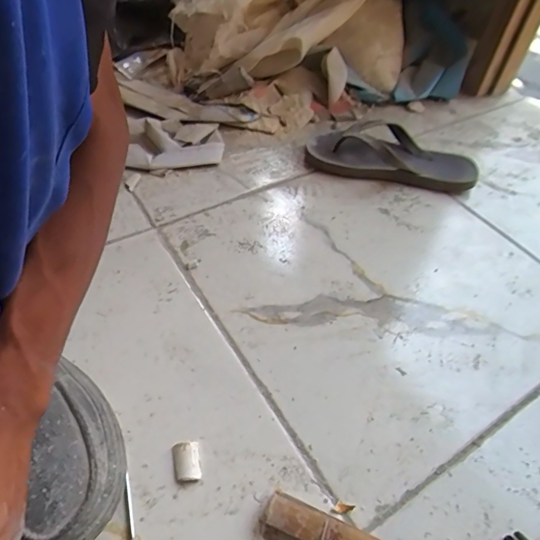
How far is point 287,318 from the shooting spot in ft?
1.505

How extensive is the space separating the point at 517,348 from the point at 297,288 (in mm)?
243

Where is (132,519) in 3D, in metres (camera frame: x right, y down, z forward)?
(-0.106, 0.192, 0.324)

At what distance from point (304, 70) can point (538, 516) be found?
0.692 meters

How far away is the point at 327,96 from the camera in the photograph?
0.723m

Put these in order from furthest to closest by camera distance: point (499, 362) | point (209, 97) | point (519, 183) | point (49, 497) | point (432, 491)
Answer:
1. point (209, 97)
2. point (519, 183)
3. point (499, 362)
4. point (432, 491)
5. point (49, 497)

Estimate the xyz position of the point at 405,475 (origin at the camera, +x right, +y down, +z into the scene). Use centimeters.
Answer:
(11.6, 17.6, 35.9)

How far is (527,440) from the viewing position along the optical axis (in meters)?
0.381

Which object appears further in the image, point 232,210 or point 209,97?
point 209,97

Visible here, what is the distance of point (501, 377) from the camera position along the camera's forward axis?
42.2 cm

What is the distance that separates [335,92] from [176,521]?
2.168 feet

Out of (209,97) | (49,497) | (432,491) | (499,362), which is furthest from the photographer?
(209,97)

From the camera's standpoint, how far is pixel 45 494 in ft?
0.956

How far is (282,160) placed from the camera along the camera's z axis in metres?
0.649

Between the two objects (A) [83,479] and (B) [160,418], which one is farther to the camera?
(B) [160,418]

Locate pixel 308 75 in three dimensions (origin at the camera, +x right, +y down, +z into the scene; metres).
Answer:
(0.066, -0.337, 0.727)

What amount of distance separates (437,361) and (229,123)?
482 mm

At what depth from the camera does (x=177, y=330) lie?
0.444m

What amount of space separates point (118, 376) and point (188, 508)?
13.8 cm

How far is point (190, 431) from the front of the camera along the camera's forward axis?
372 millimetres

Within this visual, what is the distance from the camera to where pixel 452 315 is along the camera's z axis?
470mm

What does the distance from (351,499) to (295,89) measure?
0.622 metres
